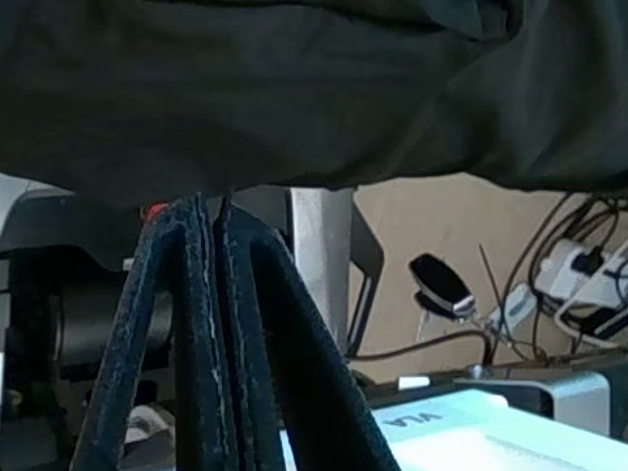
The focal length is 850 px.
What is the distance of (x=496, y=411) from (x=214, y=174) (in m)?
0.232

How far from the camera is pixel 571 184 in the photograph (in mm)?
527

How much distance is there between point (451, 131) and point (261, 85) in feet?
0.362

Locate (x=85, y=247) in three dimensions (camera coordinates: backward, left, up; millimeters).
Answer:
(-729, 203, -10)

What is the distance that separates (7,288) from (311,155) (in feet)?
1.481

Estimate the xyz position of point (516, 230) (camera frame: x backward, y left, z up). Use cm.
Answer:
(-139.2, -29.9, 0.7)

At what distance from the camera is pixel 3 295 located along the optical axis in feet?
2.394

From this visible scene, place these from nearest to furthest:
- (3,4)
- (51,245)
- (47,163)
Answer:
1. (3,4)
2. (47,163)
3. (51,245)

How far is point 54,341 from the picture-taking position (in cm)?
77.7

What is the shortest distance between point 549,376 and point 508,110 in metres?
0.236

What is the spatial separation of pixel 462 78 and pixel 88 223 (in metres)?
0.437

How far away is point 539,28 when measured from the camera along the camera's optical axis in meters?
0.383

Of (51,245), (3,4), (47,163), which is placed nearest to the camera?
(3,4)

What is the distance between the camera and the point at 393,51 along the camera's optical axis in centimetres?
33.4

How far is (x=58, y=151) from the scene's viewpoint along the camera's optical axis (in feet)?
1.133

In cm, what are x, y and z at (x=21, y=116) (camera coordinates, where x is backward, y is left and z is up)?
(-30.2, 10.9, 4.5)

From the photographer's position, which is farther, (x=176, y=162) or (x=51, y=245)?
(x=51, y=245)

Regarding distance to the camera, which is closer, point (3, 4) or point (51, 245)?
point (3, 4)

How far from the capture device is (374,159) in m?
0.400

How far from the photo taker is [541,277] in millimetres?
1394

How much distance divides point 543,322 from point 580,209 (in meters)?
0.206

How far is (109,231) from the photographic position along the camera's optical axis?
738mm
